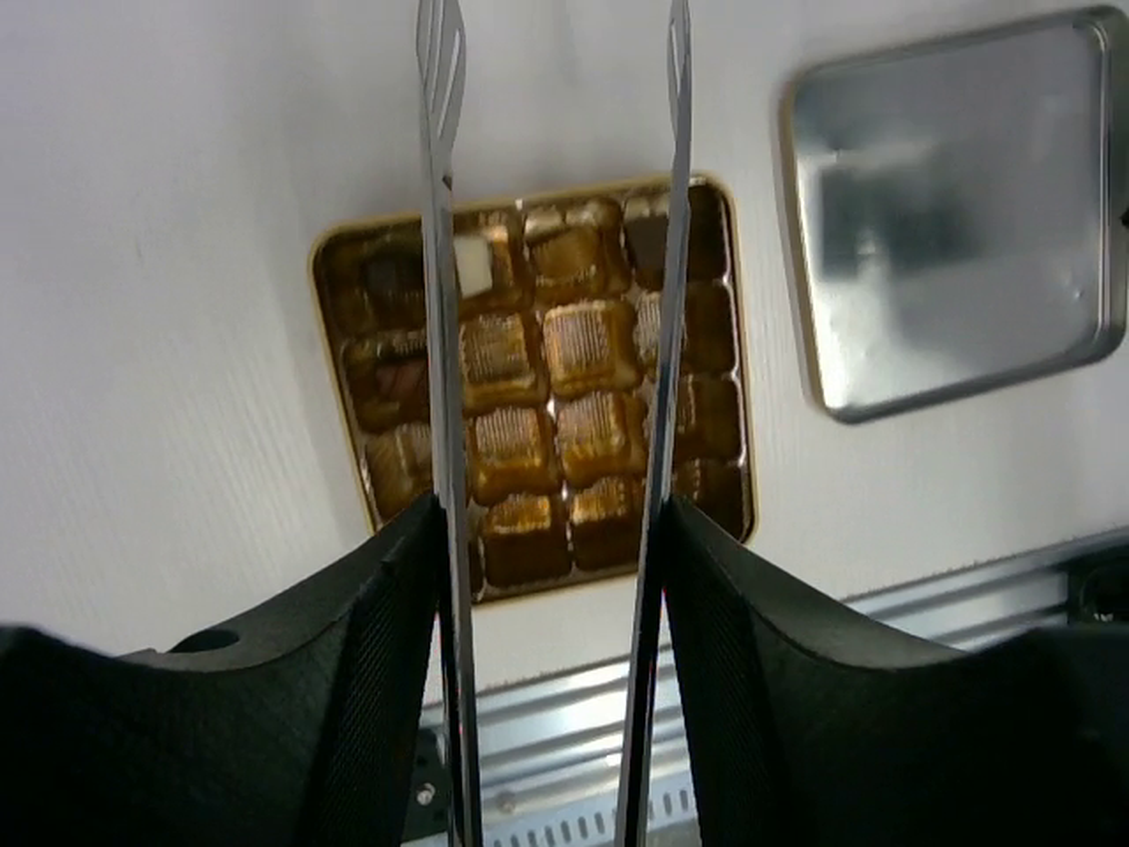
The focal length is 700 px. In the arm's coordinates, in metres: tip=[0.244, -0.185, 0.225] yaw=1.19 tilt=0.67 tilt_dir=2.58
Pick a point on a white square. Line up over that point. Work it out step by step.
White square: pixel (473, 265)
Going straight down, the gripper lands at: (500, 380)
Error right in the image ~ -0.010 m
Error up in the image ~ 0.053 m
Image right, in the arm's axes = (cos(yaw), sin(yaw)) = (cos(1.19), sin(1.19)) = (0.372, 0.928)
Image up, in the arm's axes = (-sin(yaw), cos(yaw)) = (-0.928, 0.372)
Move = error right * image right + error up * image up = -0.010 * (0.372, 0.928) + 0.053 * (-0.928, 0.372) = (-0.053, 0.010) m
New position = tip + move = (0.244, -0.185) + (-0.053, 0.010) = (0.191, -0.175) m
Distance to move = sqrt((-0.053)**2 + 0.010**2) = 0.054 m
Already lined up (within 0.02 m)? 0.054 >= 0.02, so no
